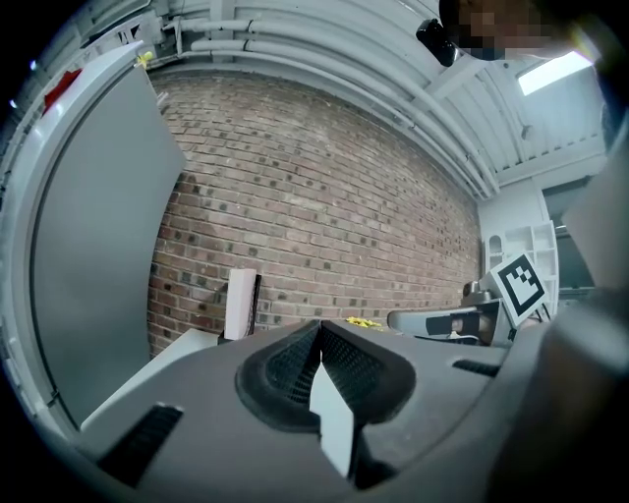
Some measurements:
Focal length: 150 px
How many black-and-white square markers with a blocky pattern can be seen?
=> One
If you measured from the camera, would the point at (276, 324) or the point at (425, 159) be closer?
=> It's the point at (276, 324).
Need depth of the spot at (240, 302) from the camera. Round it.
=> Roughly 38 cm.
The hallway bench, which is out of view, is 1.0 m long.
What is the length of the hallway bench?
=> 1.0 m
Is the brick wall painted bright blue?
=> No, the bricks are reddish-brown and tan.
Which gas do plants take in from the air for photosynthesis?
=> Carbon dioxide
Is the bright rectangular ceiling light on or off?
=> The ceiling light is on.
